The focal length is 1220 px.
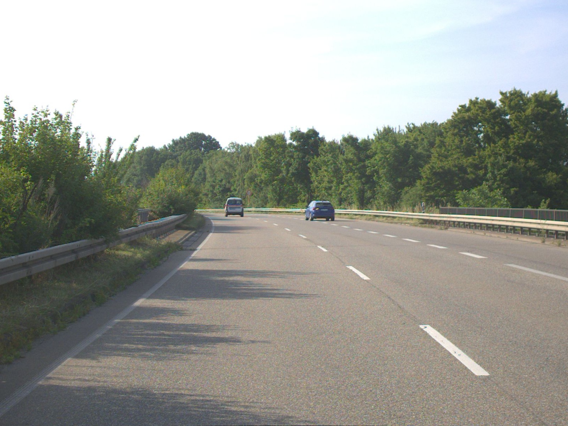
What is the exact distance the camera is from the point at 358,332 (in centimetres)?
1380

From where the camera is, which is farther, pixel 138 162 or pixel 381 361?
pixel 138 162

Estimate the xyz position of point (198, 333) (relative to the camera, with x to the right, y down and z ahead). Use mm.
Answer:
(-957, 1344, 13708)

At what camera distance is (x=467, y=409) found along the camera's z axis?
29.0 ft

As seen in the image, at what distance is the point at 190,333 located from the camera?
1369cm

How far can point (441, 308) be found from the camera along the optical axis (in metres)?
16.5

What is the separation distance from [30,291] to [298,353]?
5.47 meters

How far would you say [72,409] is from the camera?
28.9 feet

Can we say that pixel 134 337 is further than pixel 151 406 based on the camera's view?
Yes

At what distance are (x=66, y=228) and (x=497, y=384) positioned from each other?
8.82 m

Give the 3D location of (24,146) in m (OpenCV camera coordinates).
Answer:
(-4.16, -1.07, 19.48)

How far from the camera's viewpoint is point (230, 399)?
30.2ft

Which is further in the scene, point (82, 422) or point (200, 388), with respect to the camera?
point (200, 388)

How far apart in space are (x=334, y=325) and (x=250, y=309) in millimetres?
2412

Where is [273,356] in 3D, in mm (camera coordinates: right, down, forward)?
(-105, 1373, 11678)

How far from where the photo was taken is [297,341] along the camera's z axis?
12.9m

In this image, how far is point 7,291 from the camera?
15.0m

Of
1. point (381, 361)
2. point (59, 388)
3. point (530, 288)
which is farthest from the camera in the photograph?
point (530, 288)

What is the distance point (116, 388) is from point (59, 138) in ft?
37.9

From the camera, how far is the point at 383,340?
509 inches

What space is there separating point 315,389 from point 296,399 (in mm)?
445

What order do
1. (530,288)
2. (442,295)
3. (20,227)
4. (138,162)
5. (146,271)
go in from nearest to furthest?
(20,227)
(442,295)
(530,288)
(146,271)
(138,162)

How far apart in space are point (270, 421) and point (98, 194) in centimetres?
1249
